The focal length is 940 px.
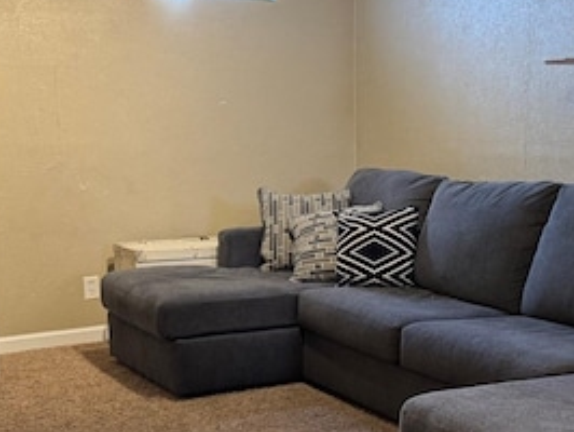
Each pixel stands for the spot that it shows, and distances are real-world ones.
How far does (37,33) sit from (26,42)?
7 cm

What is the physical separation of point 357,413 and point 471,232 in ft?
2.99

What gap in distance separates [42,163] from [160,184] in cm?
66

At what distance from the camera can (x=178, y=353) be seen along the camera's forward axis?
4.03 meters

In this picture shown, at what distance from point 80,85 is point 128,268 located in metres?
1.02

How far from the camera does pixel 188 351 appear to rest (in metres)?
4.03

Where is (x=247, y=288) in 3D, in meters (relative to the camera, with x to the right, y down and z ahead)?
(-0.17, 0.32, 4.23)

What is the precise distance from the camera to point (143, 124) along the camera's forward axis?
17.4 ft

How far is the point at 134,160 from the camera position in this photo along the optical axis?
531cm

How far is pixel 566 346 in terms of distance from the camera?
3023 millimetres

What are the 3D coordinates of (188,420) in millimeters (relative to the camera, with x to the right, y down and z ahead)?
(-385, 814, 3786)

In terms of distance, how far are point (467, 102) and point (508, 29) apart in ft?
1.60

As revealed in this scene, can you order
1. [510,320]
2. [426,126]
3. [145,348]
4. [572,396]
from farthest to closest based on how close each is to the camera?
[426,126]
[145,348]
[510,320]
[572,396]

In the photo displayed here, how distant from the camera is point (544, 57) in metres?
4.37

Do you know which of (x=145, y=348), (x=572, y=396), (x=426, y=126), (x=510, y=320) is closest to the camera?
(x=572, y=396)

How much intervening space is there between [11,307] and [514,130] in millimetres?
2737

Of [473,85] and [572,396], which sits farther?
[473,85]

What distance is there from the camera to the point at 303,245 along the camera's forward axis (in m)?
4.54

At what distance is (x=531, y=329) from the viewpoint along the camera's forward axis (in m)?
3.31

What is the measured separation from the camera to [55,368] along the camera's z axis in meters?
4.70

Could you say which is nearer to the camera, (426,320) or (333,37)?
(426,320)

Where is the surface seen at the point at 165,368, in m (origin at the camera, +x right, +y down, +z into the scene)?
(-0.52, 0.66, 4.13)

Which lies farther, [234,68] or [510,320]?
[234,68]
